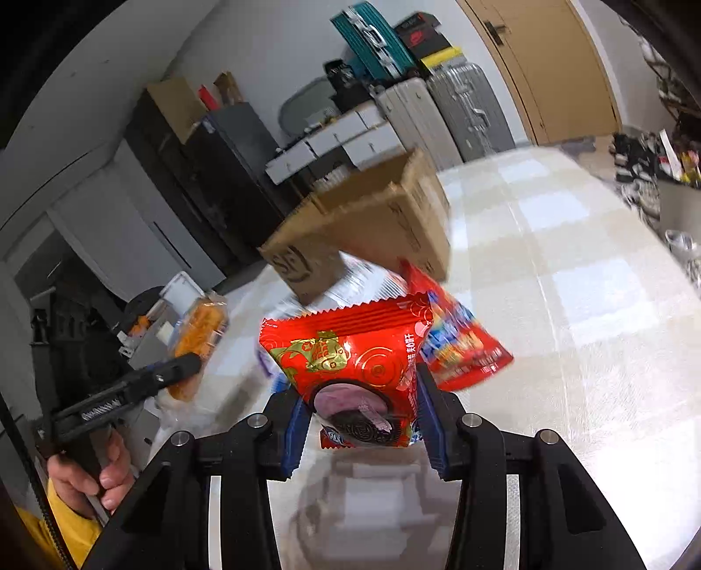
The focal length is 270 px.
> Is the point at (230, 289) nearer to the point the photo was taken from than the point at (344, 523)? Answer yes or no.
no
> What is the distance between the camera and the point at (171, 218)?
about 2.48 m
> Give the 3D distance separating the point at (171, 218) and the point at (201, 358).
about 3.29 m
> The point at (498, 359) or the point at (226, 202): which one is nearer the camera?
the point at (498, 359)
